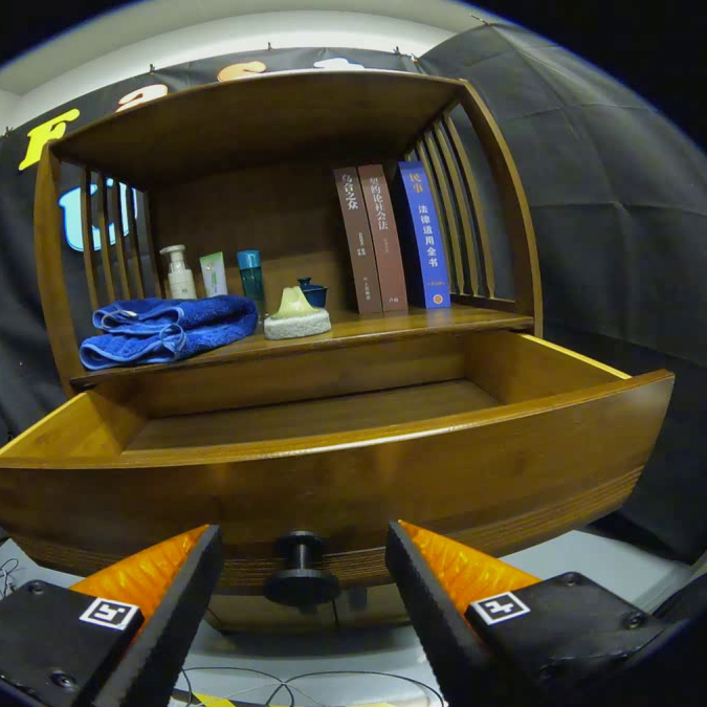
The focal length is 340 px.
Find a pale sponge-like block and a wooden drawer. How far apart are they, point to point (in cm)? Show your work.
Pale sponge-like block: at (296, 314), depth ≈ 35.8 cm
Wooden drawer: at (317, 477), depth ≈ 13.9 cm
Gap across the image ≈ 13.5 cm
Depth gap = 35.8 − 13.9 = 21.9 cm
Total distance = √(gap across the image² + depth gap²) = √(13.5² + 21.9²) = 25.7 cm
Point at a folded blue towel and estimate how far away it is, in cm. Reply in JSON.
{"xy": [166, 327], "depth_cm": 33.8}
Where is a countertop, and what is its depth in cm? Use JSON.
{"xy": [380, 327], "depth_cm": 35.0}
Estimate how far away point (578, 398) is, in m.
0.133
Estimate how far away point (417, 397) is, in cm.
43.5
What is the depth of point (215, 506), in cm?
14.4
